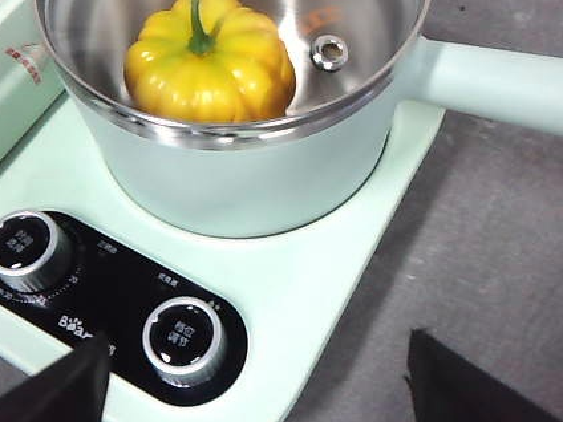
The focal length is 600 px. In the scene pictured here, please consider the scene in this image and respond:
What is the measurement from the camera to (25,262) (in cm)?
25.5

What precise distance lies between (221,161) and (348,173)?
0.07 metres

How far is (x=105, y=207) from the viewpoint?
290mm

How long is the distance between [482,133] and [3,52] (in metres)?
0.28

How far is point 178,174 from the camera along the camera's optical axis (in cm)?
23.3

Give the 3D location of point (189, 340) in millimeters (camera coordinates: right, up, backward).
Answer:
(-37, -52, -241)

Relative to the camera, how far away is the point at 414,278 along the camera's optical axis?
0.33m

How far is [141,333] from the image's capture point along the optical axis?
260 mm

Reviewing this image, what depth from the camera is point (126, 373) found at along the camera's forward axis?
25.2cm

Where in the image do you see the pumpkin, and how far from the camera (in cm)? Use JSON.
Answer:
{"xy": [209, 57], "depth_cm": 26.7}

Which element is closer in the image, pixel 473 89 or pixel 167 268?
pixel 473 89

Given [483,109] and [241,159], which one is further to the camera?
[483,109]

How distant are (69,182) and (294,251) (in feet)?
0.39

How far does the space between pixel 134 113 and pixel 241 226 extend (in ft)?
0.27

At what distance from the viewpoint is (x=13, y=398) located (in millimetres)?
92

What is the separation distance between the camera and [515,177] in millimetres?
362

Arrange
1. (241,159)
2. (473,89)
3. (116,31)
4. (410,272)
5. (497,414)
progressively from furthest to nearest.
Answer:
(410,272) → (116,31) → (473,89) → (241,159) → (497,414)

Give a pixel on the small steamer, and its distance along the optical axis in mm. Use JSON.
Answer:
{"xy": [246, 177], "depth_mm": 230}

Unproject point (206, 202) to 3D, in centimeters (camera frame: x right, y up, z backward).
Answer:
(-3.2, 0.4, -25.1)
